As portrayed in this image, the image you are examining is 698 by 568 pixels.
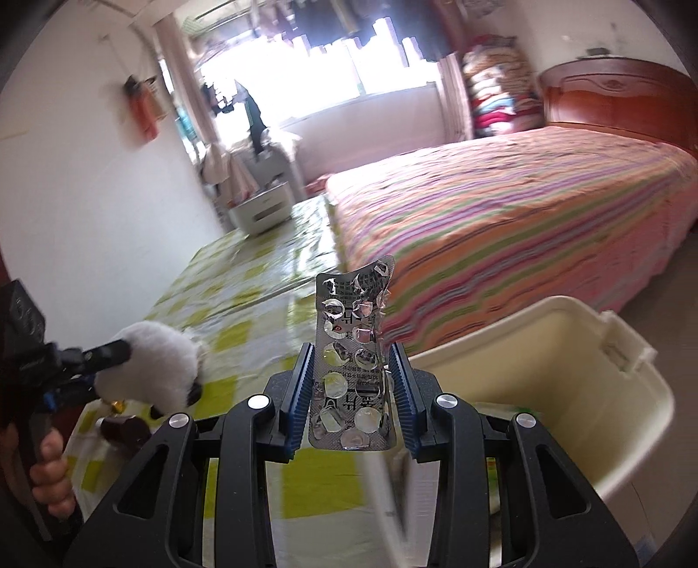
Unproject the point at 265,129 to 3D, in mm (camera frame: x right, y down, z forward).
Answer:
(-643, -1192, 1714)

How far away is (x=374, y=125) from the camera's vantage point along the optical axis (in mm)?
2406

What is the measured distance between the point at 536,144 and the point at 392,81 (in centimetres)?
205.1

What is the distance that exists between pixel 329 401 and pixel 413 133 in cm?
297.2

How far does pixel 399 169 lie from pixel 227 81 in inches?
60.92

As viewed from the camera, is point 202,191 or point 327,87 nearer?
point 202,191

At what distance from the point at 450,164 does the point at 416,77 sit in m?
2.342

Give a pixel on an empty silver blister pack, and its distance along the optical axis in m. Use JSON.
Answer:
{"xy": [354, 363], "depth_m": 0.114}

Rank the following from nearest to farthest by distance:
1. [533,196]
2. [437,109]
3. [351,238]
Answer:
[533,196]
[351,238]
[437,109]

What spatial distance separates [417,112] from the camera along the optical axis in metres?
2.366

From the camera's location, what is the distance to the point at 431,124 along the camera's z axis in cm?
242.6

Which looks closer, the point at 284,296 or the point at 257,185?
the point at 284,296

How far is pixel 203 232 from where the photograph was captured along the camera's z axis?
55.42 inches

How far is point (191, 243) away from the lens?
1249mm

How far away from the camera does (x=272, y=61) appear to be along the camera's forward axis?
1.921 m

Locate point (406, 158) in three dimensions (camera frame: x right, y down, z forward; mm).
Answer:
(283, -648, 1236)

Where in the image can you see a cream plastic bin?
(589, 393)

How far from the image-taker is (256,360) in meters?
0.278

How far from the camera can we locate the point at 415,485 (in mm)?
120
